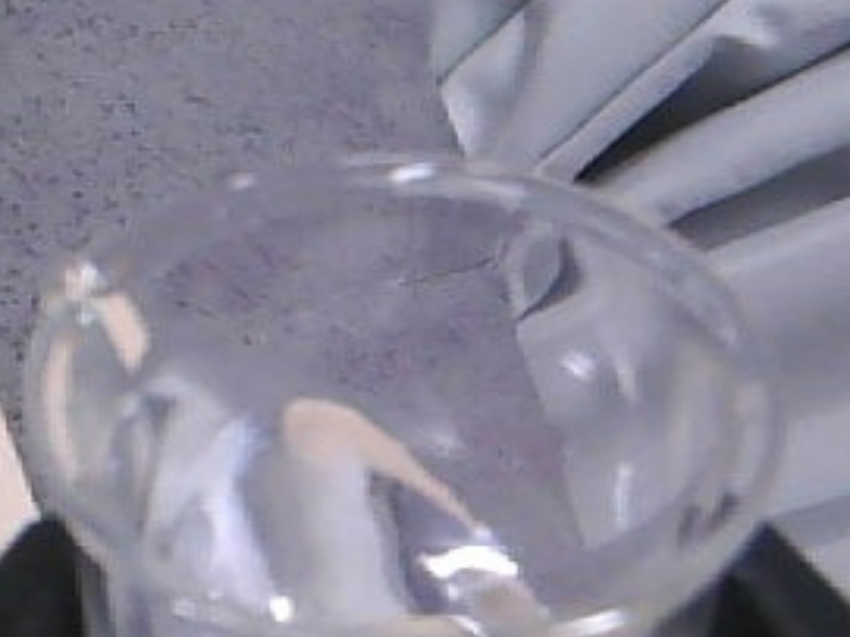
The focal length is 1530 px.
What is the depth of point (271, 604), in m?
0.134
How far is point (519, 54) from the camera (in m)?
0.657
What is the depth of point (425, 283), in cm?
12.3
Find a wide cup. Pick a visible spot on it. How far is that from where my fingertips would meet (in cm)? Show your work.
Where the fingertips would meet: at (418, 628), depth ≈ 11.7 cm
Wide cup: at (403, 434), depth ≈ 13.1 cm
Forward = object depth − fingertip depth = 13.1 − 11.7 = 1.4 cm
Right of the fingertips ≈ -0.1 cm
Down from the fingertips ≈ -1.3 cm
Distance = √(forward² + right² + down²) = √(1.4² + (-0.1)² + (-1.3)²) = 1.9 cm
